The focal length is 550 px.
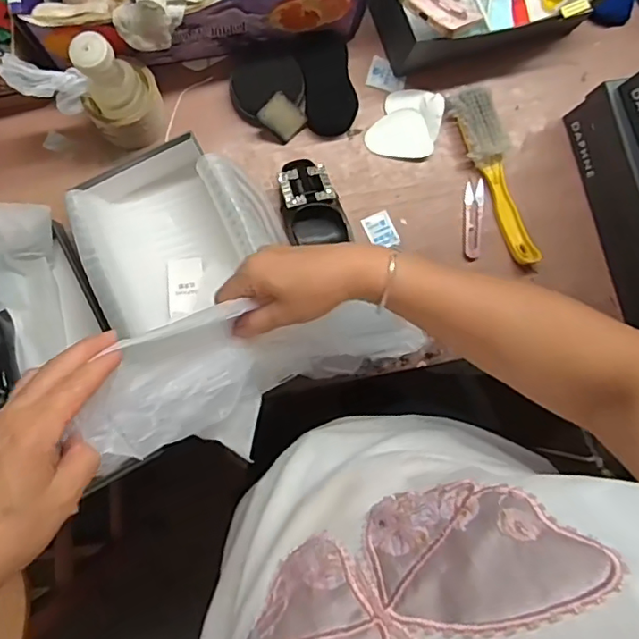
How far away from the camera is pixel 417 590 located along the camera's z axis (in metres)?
0.29

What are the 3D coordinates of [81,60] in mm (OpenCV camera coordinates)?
(-232, -253, 478)

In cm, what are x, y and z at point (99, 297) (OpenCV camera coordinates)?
(-23.7, -2.8, 56.8)

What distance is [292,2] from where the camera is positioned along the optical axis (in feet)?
1.89

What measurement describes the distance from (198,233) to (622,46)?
60.7 cm

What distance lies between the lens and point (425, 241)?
27.53 inches

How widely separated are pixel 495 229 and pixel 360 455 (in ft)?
1.23

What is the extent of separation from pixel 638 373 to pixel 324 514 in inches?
8.38

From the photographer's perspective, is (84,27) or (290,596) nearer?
(290,596)

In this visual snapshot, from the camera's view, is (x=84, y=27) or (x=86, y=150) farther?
(x=86, y=150)

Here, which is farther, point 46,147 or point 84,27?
point 46,147

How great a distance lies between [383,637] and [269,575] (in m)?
0.10

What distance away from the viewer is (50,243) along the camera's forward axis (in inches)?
24.22

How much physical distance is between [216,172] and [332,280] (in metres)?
0.24

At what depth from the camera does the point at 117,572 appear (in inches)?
49.13

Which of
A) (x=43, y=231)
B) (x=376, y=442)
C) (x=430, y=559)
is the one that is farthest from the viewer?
(x=43, y=231)

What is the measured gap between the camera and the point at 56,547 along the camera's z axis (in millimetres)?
974

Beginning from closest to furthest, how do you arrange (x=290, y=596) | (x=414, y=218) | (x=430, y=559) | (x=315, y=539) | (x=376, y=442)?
(x=430, y=559), (x=290, y=596), (x=315, y=539), (x=376, y=442), (x=414, y=218)

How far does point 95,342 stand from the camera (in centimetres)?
35.8

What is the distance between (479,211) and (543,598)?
52.6 cm

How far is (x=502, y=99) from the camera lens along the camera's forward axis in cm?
70.9

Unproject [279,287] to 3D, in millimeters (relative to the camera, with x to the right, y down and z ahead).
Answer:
(-34, -29, 423)

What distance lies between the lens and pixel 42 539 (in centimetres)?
30.5
